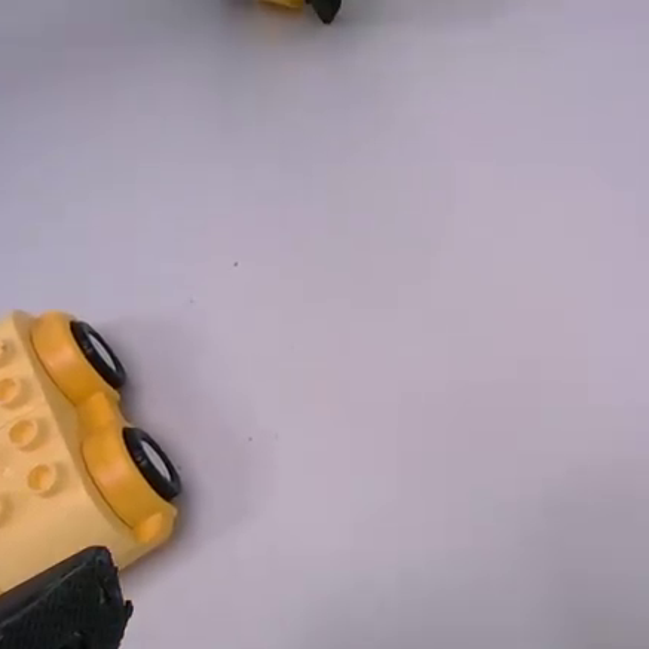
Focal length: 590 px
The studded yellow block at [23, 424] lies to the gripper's left.
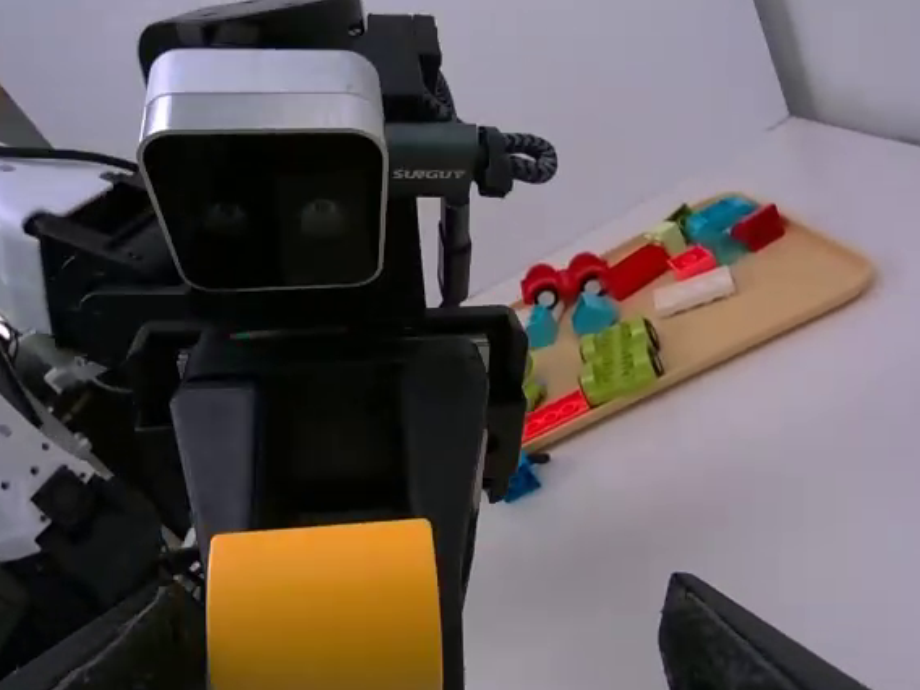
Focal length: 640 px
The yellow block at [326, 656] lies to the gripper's left.
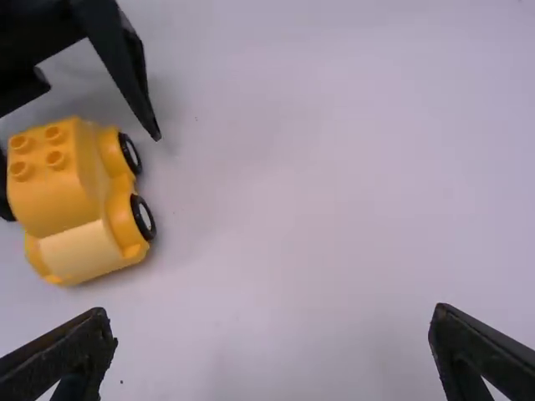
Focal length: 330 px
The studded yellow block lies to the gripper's left.
